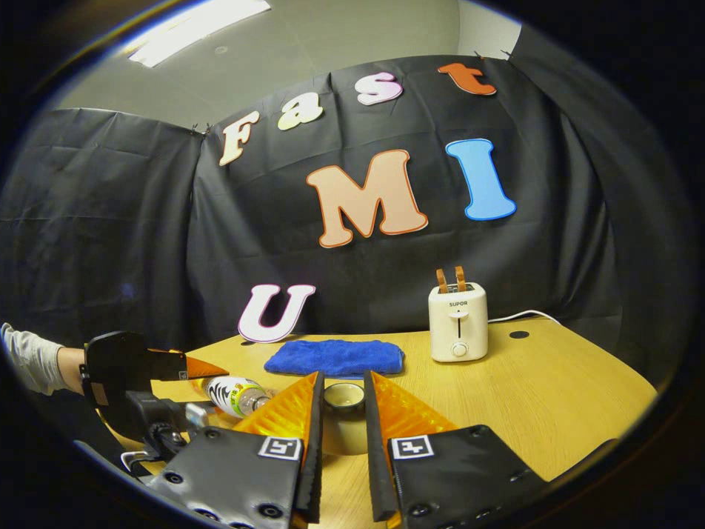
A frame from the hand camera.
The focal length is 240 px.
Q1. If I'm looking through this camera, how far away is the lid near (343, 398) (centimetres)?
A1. It's roughly 11.6 cm from the lens.

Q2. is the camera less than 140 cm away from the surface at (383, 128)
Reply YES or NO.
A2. YES

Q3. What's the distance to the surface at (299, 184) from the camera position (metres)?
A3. Approximately 0.895 m.

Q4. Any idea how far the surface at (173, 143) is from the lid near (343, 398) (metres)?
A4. About 1.766 m.

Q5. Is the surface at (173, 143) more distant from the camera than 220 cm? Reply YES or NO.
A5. NO

